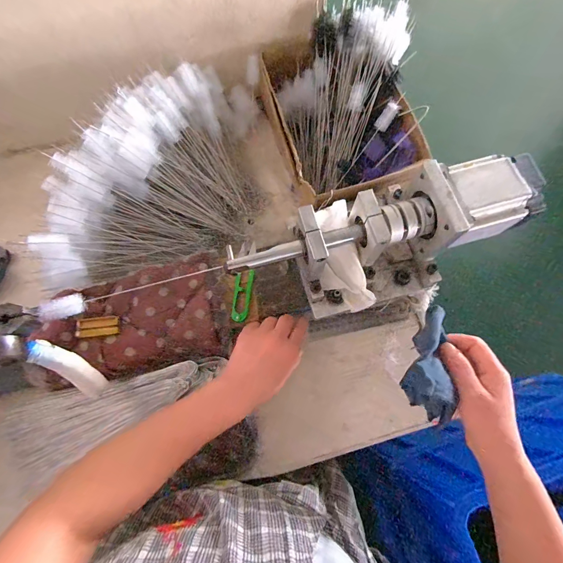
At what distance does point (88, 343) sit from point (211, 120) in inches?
14.47

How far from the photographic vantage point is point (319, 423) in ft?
1.452

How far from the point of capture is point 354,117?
485mm

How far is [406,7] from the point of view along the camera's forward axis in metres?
0.439

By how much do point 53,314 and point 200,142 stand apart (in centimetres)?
31.1

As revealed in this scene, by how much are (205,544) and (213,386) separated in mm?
133

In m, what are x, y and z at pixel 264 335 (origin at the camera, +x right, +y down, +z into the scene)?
(-0.020, 0.065, 0.382)

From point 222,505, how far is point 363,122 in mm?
525

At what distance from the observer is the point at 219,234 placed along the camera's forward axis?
19.63 inches

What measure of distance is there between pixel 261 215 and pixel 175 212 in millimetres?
137

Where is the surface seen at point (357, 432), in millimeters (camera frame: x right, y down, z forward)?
(102, 205, 429)

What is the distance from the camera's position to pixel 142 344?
0.415 metres

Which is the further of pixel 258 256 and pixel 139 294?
pixel 139 294

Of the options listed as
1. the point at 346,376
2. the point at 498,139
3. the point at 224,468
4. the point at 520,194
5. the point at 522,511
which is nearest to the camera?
the point at 522,511

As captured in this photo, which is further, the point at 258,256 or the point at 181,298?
the point at 181,298

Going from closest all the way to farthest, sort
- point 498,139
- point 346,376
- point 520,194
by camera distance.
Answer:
point 520,194
point 346,376
point 498,139

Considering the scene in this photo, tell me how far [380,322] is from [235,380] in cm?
23.9

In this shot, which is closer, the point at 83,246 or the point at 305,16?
the point at 83,246

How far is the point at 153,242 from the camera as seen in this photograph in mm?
468

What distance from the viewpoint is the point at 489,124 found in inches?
84.36

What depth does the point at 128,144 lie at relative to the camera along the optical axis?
0.408 metres

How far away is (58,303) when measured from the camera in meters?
0.327

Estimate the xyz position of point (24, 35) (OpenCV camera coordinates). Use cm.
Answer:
(-41.5, -39.6, 51.1)
